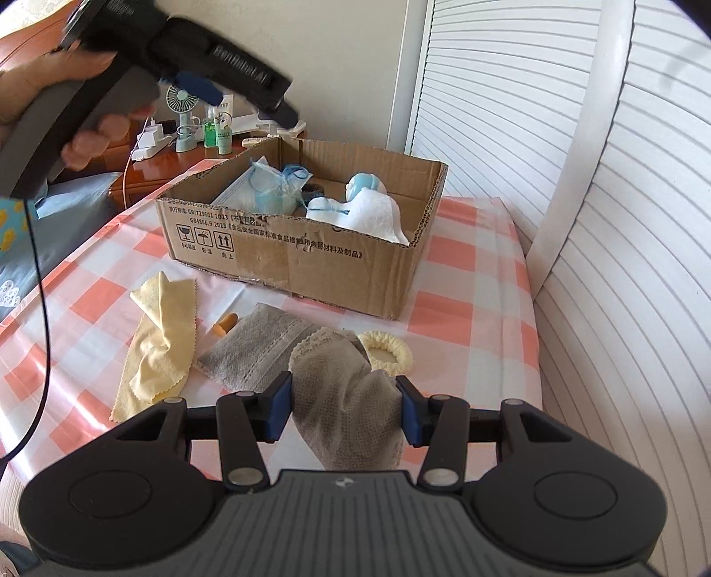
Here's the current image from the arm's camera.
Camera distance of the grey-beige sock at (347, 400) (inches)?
5.1 inches
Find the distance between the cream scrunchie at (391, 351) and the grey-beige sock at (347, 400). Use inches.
5.1 inches
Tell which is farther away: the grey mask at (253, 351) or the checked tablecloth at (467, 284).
The checked tablecloth
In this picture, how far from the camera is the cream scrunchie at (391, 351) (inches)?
10.0 inches
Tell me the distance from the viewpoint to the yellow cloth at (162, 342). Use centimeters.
24.0 centimeters
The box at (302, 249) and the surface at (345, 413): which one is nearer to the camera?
The surface at (345, 413)
